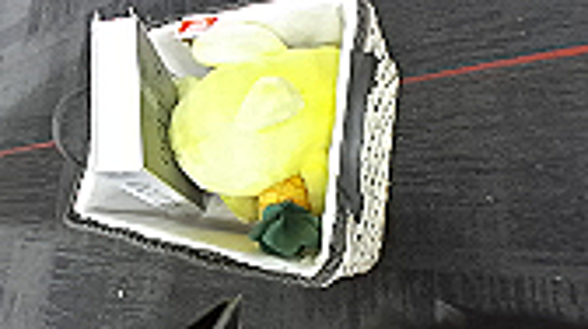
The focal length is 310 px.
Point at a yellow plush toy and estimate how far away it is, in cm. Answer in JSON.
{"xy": [253, 117], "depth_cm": 28.8}
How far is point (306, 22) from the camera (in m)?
0.335
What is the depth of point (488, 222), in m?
0.346
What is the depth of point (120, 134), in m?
0.270
